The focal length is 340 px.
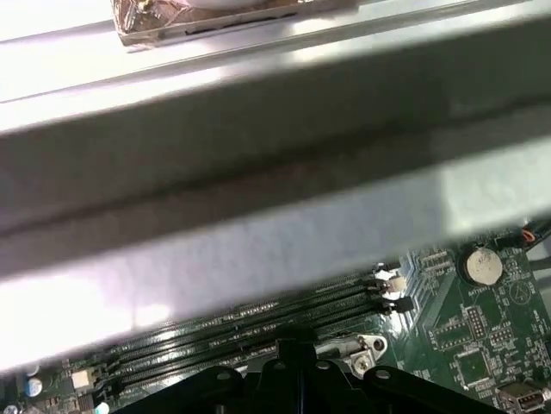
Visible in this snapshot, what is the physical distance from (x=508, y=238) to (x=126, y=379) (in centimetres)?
21.0

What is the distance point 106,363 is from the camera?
0.157 m

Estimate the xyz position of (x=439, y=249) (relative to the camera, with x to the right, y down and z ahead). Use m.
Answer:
(0.090, 0.021, 0.186)

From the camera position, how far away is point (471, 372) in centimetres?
17.8

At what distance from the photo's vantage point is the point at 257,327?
0.172 meters

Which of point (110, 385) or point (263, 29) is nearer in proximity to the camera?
point (110, 385)

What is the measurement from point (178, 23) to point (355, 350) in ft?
0.712

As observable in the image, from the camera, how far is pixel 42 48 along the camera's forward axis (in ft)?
0.694

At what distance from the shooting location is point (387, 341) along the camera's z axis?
17.7cm

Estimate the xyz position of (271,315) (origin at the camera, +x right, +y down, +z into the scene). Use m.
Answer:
(-0.002, 0.053, 0.173)

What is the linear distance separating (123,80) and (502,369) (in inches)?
10.82

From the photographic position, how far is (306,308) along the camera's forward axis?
0.175 metres

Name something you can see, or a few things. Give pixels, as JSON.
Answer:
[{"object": "blurred grey bar", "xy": [275, 191]}]

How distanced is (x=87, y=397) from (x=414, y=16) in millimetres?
292

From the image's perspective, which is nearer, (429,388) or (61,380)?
(429,388)

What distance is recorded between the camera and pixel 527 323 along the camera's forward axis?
18.4cm

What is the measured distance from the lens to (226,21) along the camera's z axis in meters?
0.219

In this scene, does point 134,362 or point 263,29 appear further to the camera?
point 263,29
